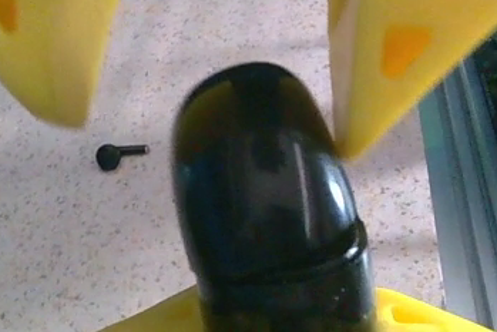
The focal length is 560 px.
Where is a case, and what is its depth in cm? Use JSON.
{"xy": [257, 190], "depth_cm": 5.4}
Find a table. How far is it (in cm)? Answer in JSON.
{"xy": [7, 260], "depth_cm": 30.1}
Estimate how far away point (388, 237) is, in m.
0.32
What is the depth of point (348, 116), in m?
0.06
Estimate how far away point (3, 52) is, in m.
0.06
